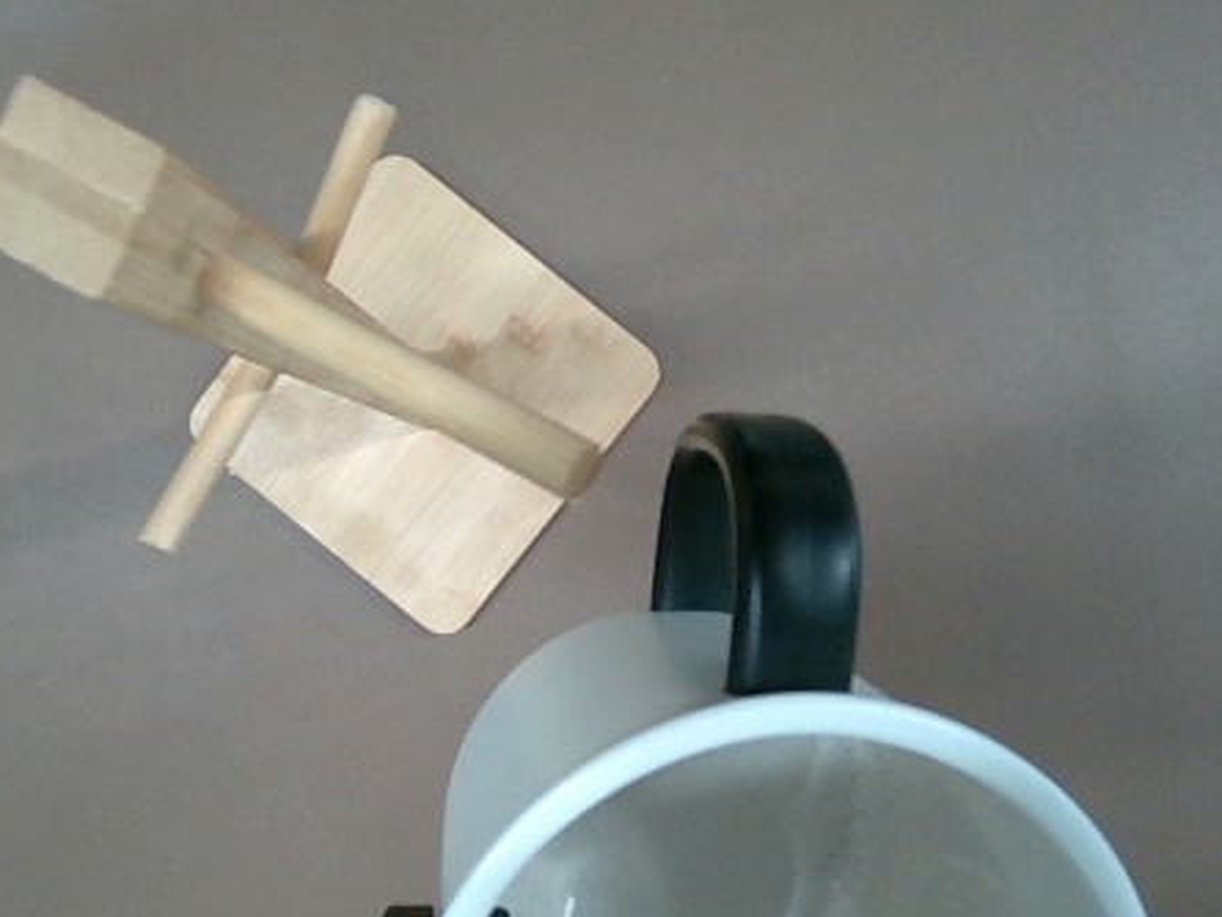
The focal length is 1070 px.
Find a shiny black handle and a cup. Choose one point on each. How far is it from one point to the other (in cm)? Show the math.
Shiny black handle: at (758, 527), depth ≈ 13.0 cm
Cup: at (763, 863), depth ≈ 20.5 cm
Gap across the image ≈ 6.2 cm
Depth gap = 20.5 - 13.0 = 7.5 cm
Distance = sqrt(gap across the image^2 + depth gap^2) = sqrt(6.2^2 + 7.5^2) = 9.7 cm
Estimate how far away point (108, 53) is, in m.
0.487
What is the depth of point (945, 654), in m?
0.483
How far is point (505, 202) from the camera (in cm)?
47.9
